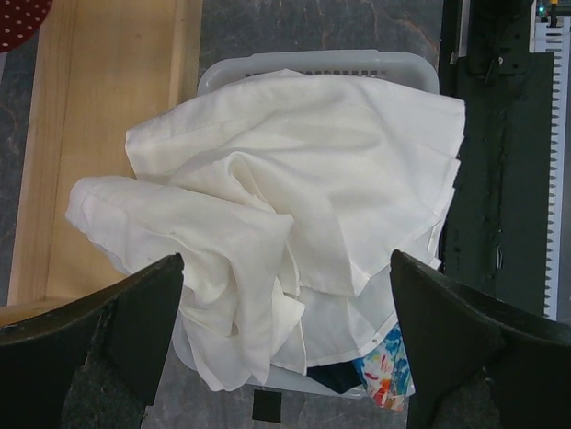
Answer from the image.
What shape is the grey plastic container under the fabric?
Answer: A rectangle with rounded corners
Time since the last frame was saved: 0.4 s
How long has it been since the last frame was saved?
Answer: It has been 0.4 s since the last frame was saved.
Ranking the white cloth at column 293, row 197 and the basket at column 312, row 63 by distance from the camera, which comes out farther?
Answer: basket
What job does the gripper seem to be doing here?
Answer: Handling cloths in a bin
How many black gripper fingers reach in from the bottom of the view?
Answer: There are two black gripper fingers.
